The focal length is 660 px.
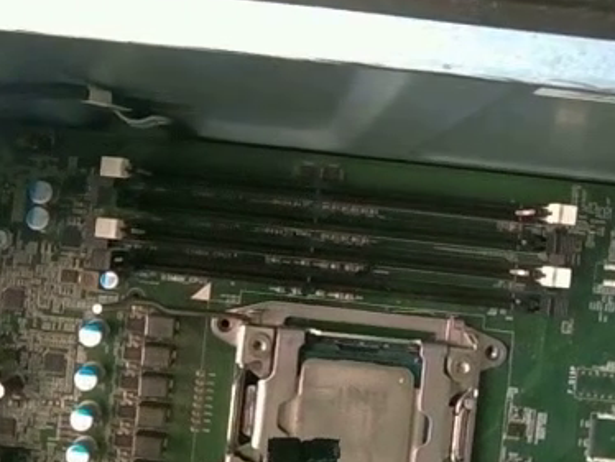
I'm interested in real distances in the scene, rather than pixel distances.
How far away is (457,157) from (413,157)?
1.4 cm

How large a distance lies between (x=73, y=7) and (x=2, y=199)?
0.165m

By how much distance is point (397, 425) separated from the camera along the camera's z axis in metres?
0.223

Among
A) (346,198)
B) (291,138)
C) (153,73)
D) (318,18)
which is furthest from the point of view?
(346,198)

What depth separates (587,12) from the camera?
83 mm

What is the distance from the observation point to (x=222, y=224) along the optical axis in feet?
0.743

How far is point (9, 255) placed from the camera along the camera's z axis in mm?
222

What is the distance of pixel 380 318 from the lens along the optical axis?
22.9 centimetres

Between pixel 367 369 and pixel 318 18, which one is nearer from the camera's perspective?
pixel 318 18

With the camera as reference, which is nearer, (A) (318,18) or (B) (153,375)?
(A) (318,18)

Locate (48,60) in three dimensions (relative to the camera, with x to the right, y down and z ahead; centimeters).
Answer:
(-6.3, -4.2, 15.4)

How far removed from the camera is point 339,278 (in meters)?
0.229

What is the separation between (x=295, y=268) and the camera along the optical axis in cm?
22.8

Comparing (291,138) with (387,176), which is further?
(387,176)

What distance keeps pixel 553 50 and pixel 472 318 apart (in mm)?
162

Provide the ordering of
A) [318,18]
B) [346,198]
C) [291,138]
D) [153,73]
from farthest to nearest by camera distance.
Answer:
1. [346,198]
2. [291,138]
3. [153,73]
4. [318,18]

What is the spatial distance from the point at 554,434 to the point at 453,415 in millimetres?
39

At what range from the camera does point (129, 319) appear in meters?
0.225

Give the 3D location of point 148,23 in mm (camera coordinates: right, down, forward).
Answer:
(-20, -26, 79)

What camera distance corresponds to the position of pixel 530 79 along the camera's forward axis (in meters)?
0.082

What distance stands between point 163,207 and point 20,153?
0.055 meters

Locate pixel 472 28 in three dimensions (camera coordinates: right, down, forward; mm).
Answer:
(20, -25, 81)

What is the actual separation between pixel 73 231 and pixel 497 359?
15.4 centimetres
